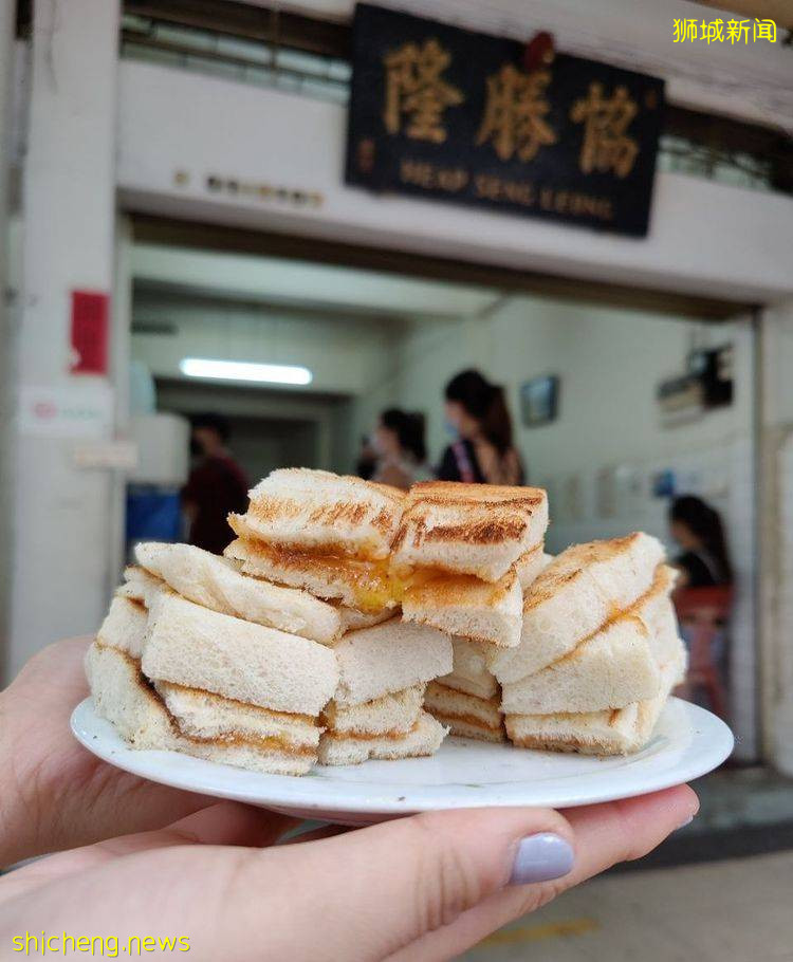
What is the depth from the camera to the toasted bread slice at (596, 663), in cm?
26.0
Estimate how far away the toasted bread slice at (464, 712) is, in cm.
28.9
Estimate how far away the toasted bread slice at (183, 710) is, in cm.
23.9
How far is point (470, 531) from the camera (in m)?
0.246
